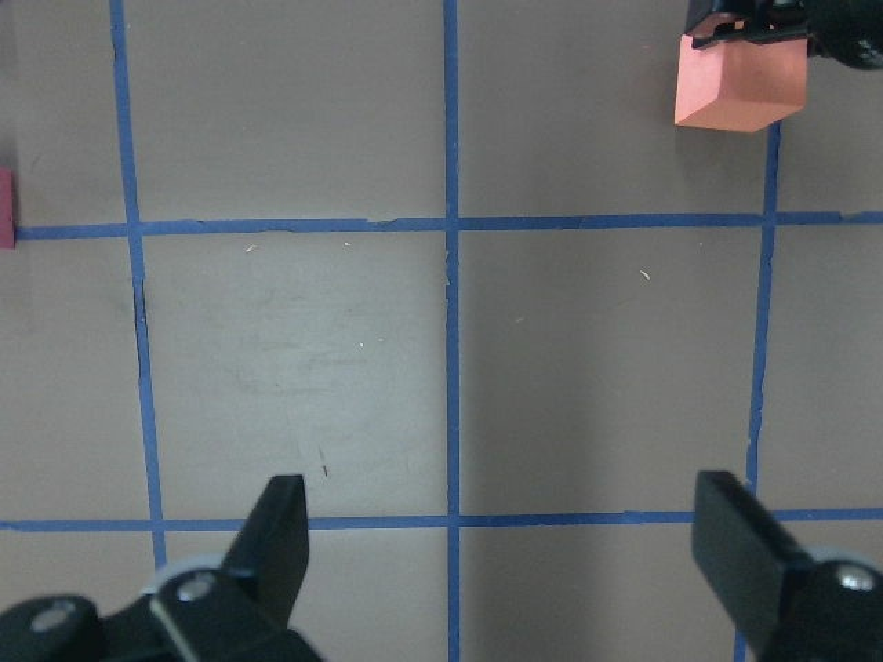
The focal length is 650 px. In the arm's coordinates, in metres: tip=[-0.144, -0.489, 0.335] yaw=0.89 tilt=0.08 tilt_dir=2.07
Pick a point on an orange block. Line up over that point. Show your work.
Orange block: at (737, 86)
Going straight down, the gripper lands at: (465, 319)
Error right in the image ≈ 0.173 m
Error up in the image ≈ 0.154 m
Image right, in the arm's axes = (cos(yaw), sin(yaw)) = (cos(0.89), sin(0.89)) = (0.629, 0.777)
Image up, in the arm's axes = (-sin(yaw), cos(yaw)) = (-0.777, 0.629)
Move = error right × image right + error up × image up = 0.173 × (0.629, 0.777) + 0.154 × (-0.777, 0.629) = (-0.011, 0.231) m
New position = tip + move = (-0.144, -0.489) + (-0.011, 0.231) = (-0.155, -0.258) m
Distance to move = √((-0.011)² + 0.231²) = 0.231 m
Lined up already (within 0.02 m)? 0.231 ≥ 0.02, so no
